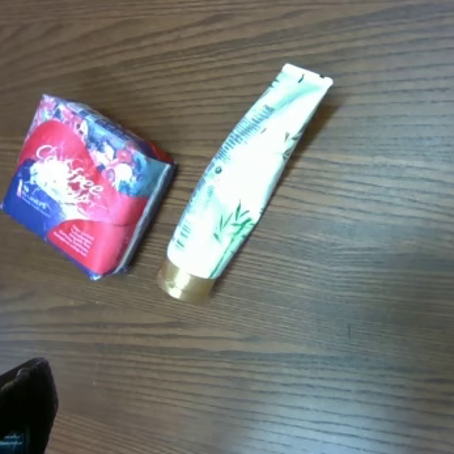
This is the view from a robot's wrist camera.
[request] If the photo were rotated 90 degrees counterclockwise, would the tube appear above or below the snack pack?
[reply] Above.
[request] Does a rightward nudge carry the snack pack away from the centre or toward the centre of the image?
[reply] Toward the centre.
